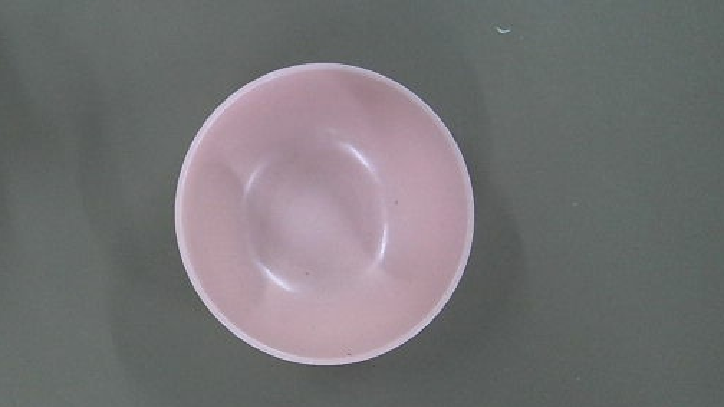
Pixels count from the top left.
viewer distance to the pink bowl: 35.0 centimetres.
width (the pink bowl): 13.4 centimetres.
